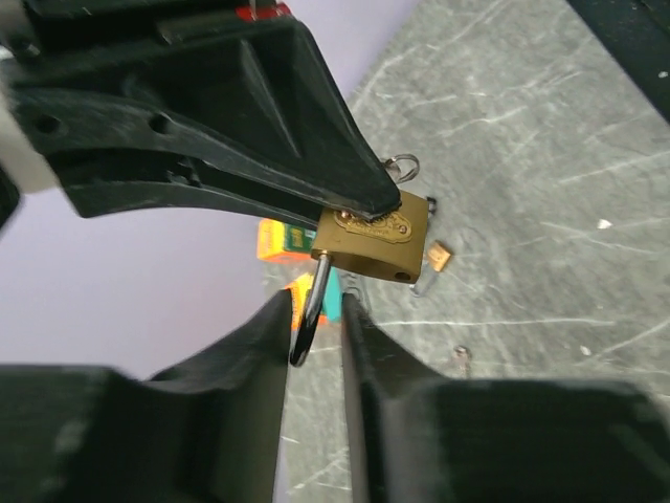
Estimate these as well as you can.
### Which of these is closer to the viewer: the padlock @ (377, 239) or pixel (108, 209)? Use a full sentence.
Comparing the padlock @ (377, 239) with pixel (108, 209), the nearer to the camera is the padlock @ (377, 239).

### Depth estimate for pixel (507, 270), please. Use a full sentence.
Pixel (507, 270) appears at a camera distance of 409 millimetres.

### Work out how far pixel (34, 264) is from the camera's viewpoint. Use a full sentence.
Pixel (34, 264) sits 665 millimetres from the camera.

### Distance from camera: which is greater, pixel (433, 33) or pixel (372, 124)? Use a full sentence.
As for pixel (433, 33) and pixel (372, 124), the farther away is pixel (372, 124).

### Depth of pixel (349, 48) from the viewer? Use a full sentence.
Along the camera's viewing axis, pixel (349, 48) is 678 millimetres out.

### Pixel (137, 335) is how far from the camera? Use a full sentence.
Pixel (137, 335) is at a depth of 706 millimetres.

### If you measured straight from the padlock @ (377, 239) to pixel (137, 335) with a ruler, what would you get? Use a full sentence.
The padlock @ (377, 239) and pixel (137, 335) sit about 686 millimetres from each other.

